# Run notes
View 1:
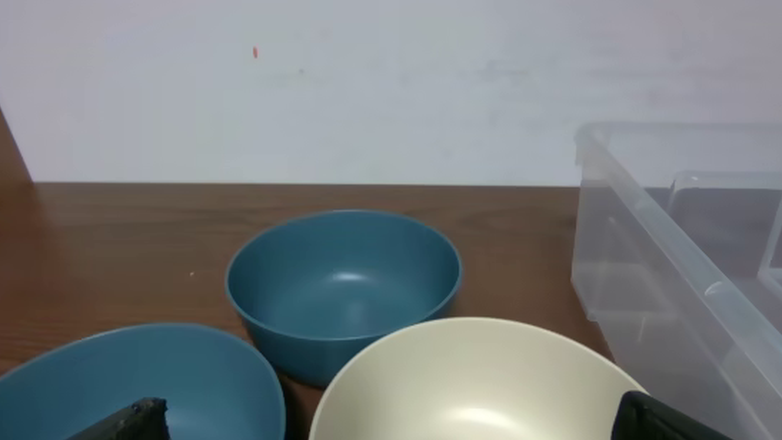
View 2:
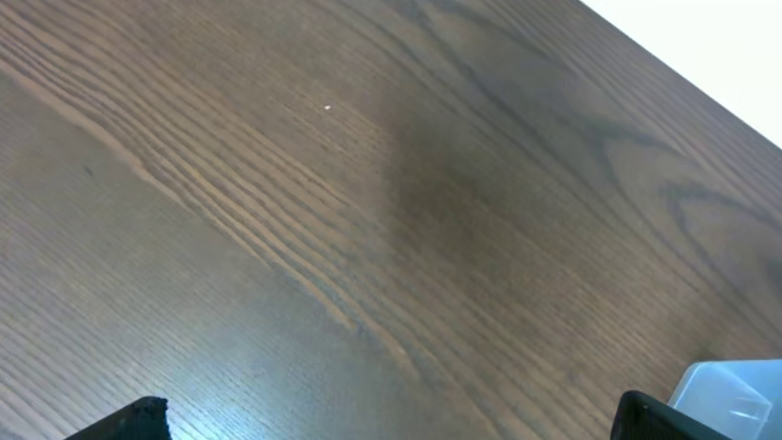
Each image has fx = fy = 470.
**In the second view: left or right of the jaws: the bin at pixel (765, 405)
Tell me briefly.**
Right, I think.

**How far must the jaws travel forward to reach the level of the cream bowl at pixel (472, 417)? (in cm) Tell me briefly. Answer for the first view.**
Roughly 14.0 cm.

